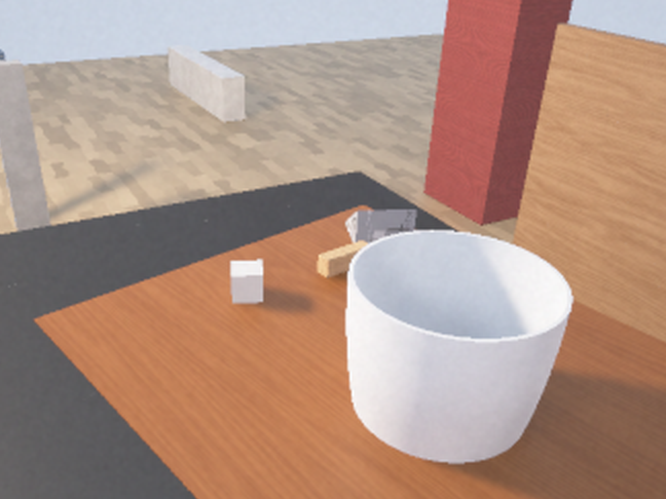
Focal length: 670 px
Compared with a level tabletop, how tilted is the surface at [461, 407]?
85 degrees.

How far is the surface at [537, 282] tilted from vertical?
1 degree.

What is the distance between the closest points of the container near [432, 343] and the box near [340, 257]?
11.6 centimeters.

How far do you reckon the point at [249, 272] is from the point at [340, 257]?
9.1 centimeters.

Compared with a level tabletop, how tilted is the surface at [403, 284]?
86 degrees.

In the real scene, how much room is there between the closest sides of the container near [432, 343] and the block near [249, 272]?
11.2 centimeters.

